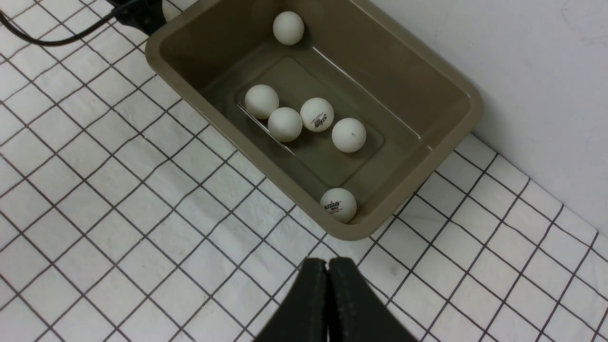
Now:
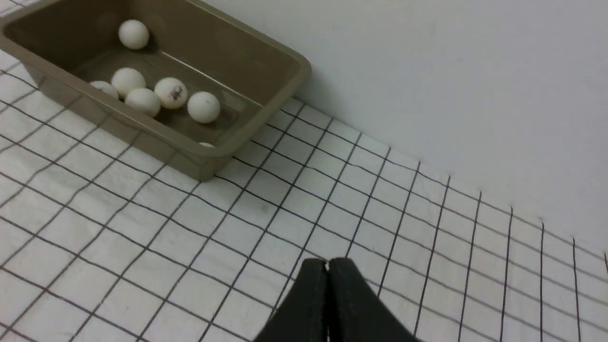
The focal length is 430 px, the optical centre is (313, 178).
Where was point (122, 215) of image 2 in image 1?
[255, 257]
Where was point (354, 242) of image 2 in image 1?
[488, 333]
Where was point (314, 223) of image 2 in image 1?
[446, 300]
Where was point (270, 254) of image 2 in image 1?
hidden
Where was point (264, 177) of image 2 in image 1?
[399, 229]
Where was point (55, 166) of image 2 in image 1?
[201, 190]
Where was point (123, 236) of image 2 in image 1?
[253, 281]
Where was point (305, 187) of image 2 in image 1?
[444, 249]
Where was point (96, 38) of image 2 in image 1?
[253, 35]
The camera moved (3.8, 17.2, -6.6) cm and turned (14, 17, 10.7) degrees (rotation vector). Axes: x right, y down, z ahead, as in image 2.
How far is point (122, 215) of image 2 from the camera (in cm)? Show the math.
In image 1: (255, 257)
Lens distortion: small
With the camera's turn undone = (255, 257) rotated by (-14, -17, -10.7) degrees = (134, 411)
Parallax in y = 411 - 215 = 196 px
Pixels from centre = 411 - 178 = 233 px
Depth = (focal length * move down - pixels from centre * move ahead) / parallax = (430 * 17.2 - 233 * (-6.6)) / 196 = (7396 - (-1537.8)) / 196 = 8933.8 / 196 = 45.6 cm
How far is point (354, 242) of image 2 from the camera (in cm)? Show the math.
In image 1: (488, 333)
Lens distortion: small
With the camera's turn undone = (488, 333) rotated by (-14, -17, -10.7) degrees = (399, 419)
Parallax in y = 419 - 242 = 177 px
Pixels from centre = 419 - 178 = 241 px
Depth = (focal length * move down - pixels from centre * move ahead) / parallax = (430 * 17.2 - 241 * (-6.6)) / 177 = (7396 - (-1590.6)) / 177 = 8986.6 / 177 = 50.8 cm
